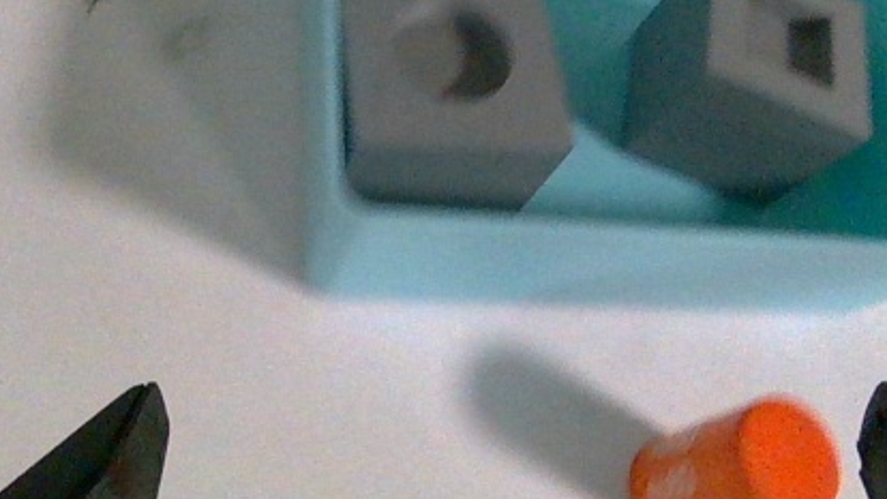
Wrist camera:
Please report the left/right offset of the round-recess gray cube at pixel [403, 125] from the gripper. In metres, please.
left 0.014 meters
how far ahead along the gripper direction is the round-recess gray cube at pixel [403, 125]
[A] 0.046 meters
[B] 0.021 meters
[C] 0.219 meters
[D] 0.100 meters
C
In which lateral direction, left or right, does the square-recess gray cube at pixel [697, 116] sit relative to the gripper?
[A] left
[B] right
B
Determine if the orange cylinder at pixel [733, 467] is positioned left of the end effector.
[A] Yes
[B] No
B
Is the square-recess gray cube at pixel [697, 116] still farther away than 0.6 meters along the line the tool tip is pointing?
[A] No
[B] Yes
A
